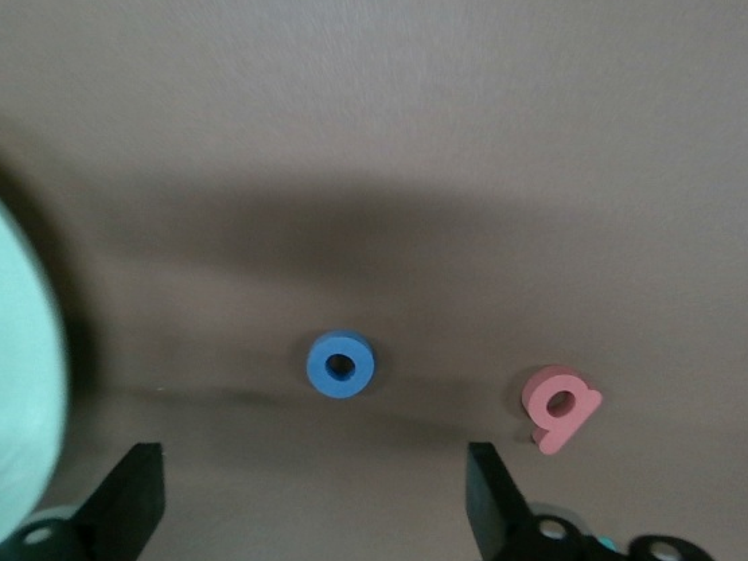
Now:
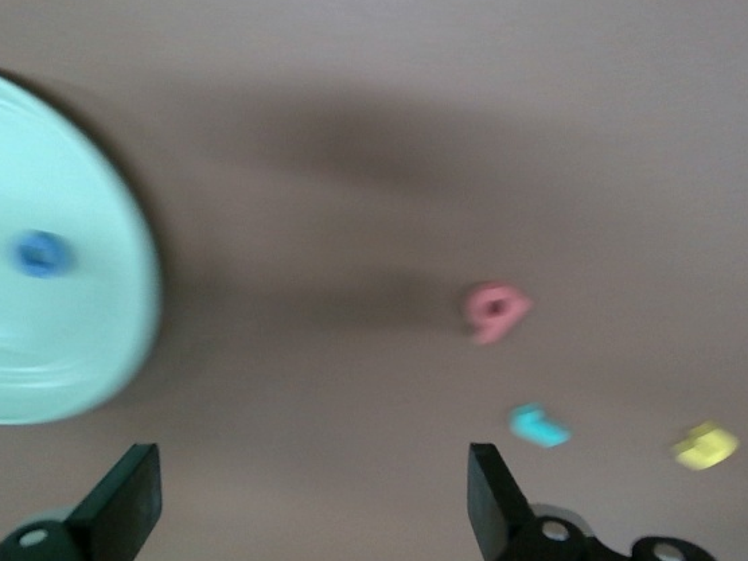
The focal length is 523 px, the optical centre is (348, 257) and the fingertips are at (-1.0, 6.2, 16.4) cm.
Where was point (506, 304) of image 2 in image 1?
[572, 398]
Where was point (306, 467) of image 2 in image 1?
out of view
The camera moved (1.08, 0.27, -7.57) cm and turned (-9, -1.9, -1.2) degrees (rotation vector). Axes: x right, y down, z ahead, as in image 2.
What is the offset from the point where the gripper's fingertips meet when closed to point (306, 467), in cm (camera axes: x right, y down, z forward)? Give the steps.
Match in image 1: out of view, so can't triangulate
Estimated depth ≈ 33.3 cm
Right of the camera = (x − centre x) × depth / focal length = (306 − 348) × 33.3 / 523 = -2.7 cm
Down from the camera = (y − centre y) × depth / focal length = (467 − 257) × 33.3 / 523 = 13.4 cm
Offset = (right, down, depth) − fingertips = (-2.7, 13.4, 33.3) − (-1.0, 6.2, 16.4) = (-1.7, 7.2, 16.9) cm
Between the fingers? no
